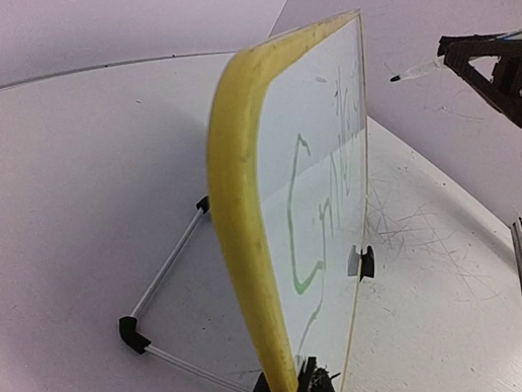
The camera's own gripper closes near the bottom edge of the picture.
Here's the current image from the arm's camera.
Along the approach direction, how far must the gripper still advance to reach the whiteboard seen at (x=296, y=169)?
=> About 0.018 metres
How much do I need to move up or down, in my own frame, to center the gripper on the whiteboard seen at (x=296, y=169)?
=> Up 0.059 metres
